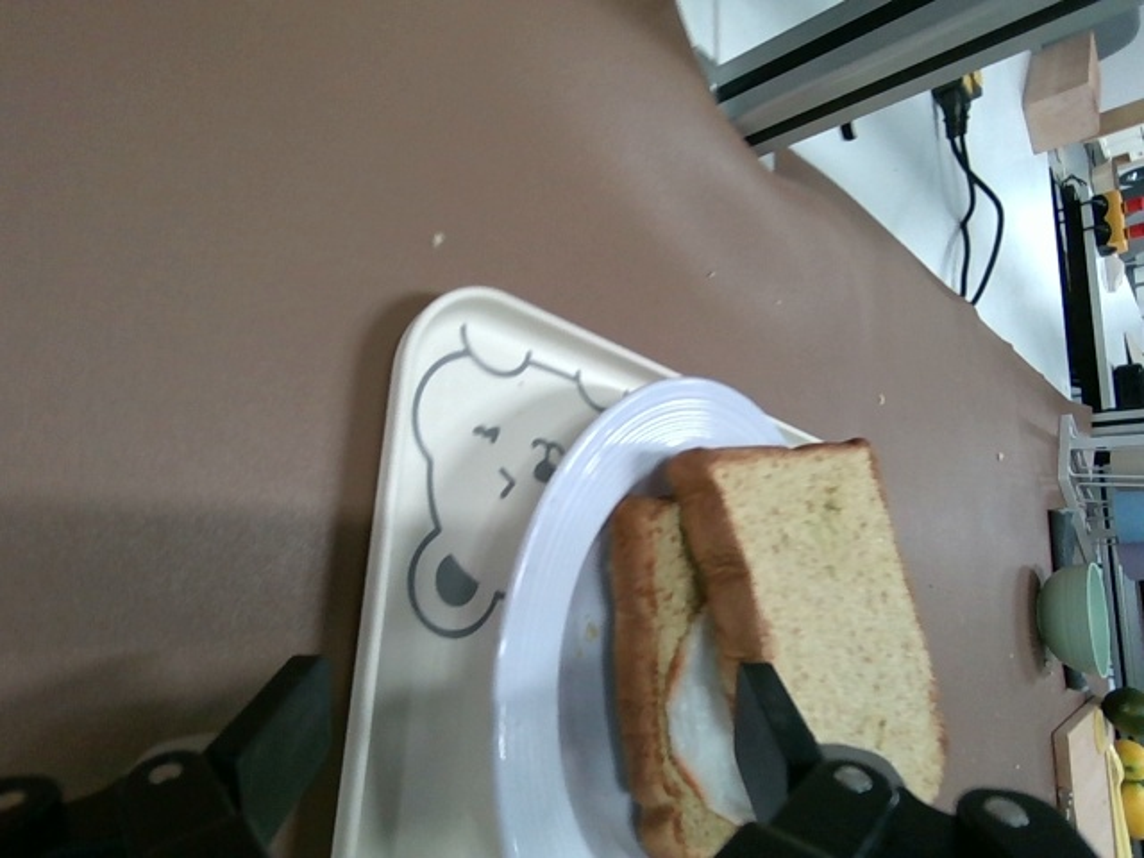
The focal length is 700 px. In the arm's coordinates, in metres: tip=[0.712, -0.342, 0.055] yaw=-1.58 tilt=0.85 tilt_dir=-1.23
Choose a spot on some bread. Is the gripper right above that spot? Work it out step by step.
Bread: at (789, 528)
Going straight down, the gripper lands at: (396, 672)
Error right in the image ≈ 0.120 m
Error up in the image ≈ 0.042 m
Image right, in the arm's axes = (cos(yaw), sin(yaw)) = (cos(-1.58), sin(-1.58)) = (-0.009, -1.000)
Image up, in the arm's axes = (-sin(yaw), cos(yaw)) = (1.000, -0.009)
Move = error right × image right + error up × image up = 0.120 × (-0.009, -1.000) + 0.042 × (1.000, -0.009) = (0.041, -0.120) m
New position = tip + move = (0.712, -0.342) + (0.041, -0.120) = (0.753, -0.462) m
Distance to move = √(0.041² + (-0.120)²) = 0.127 m
Lined up (within 0.02 m)? 0.127 ≥ 0.02, so no
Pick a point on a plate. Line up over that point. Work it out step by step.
Plate: at (562, 794)
Going straight down, the gripper lands at: (396, 672)
Error right in the image ≈ 0.037 m
Error up in the image ≈ -0.037 m
Image right, in the arm's axes = (cos(yaw), sin(yaw)) = (cos(-1.58), sin(-1.58)) = (-0.009, -1.000)
Image up, in the arm's axes = (-sin(yaw), cos(yaw)) = (1.000, -0.009)
Move = error right × image right + error up × image up = 0.037 × (-0.009, -1.000) + (-0.037) × (1.000, -0.009) = (-0.037, -0.037) m
New position = tip + move = (0.712, -0.342) + (-0.037, -0.037) = (0.675, -0.379) m
Distance to move = √((-0.037)² + (-0.037)²) = 0.052 m
Lined up before the move (within 0.02 m)? 0.052 ≥ 0.02, so no
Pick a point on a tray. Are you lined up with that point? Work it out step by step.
Tray: at (497, 385)
Going straight down, the gripper lands at: (396, 672)
Error right in the image ≈ 0.035 m
Error up in the image ≈ 0.093 m
Image right, in the arm's axes = (cos(yaw), sin(yaw)) = (cos(-1.58), sin(-1.58)) = (-0.009, -1.000)
Image up, in the arm's axes = (-sin(yaw), cos(yaw)) = (1.000, -0.009)
Move = error right × image right + error up × image up = 0.035 × (-0.009, -1.000) + 0.093 × (1.000, -0.009) = (0.093, -0.036) m
New position = tip + move = (0.712, -0.342) + (0.093, -0.036) = (0.805, -0.378) m
Distance to move = √(0.093² + (-0.036)²) = 0.100 m
Lined up (within 0.02 m)? 0.100 ≥ 0.02, so no
